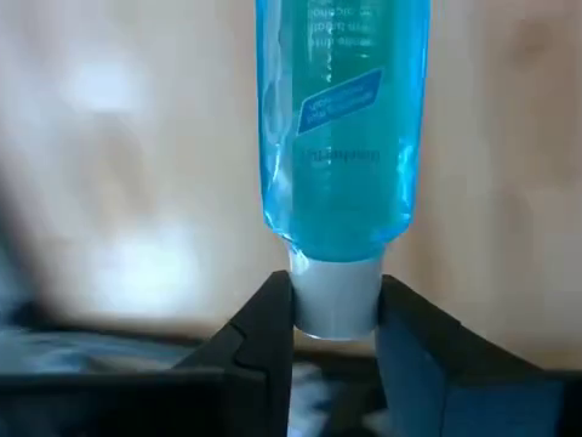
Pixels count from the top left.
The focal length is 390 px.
What distance is the blue tube at (342,134) from the camera at in millimetres? approx. 78 millimeters
Tell me how far into the scene pixel (466,88) sits, measured from the camera. I need it in millimetres. approx. 190 millimeters
How much distance separates the camera from pixel (569,271) in millimetres? approx. 200 millimeters
What's farther from the viewpoint: pixel (513,213) or pixel (307,18)? pixel (513,213)
